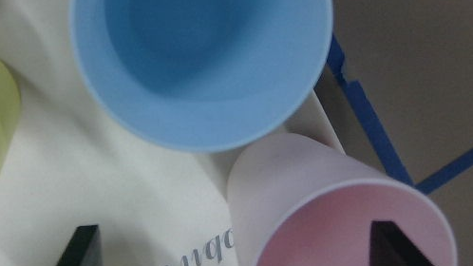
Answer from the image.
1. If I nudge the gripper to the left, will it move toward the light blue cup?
Yes
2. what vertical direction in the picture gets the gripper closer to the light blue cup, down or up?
up
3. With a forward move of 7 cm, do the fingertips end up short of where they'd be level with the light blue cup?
No
